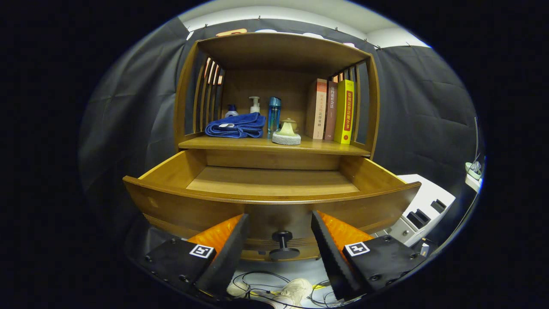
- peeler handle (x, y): Not in this picture
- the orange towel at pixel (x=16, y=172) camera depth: Orange towel not visible
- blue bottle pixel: (x=273, y=113)
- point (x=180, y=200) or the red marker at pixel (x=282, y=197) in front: Red marker not found
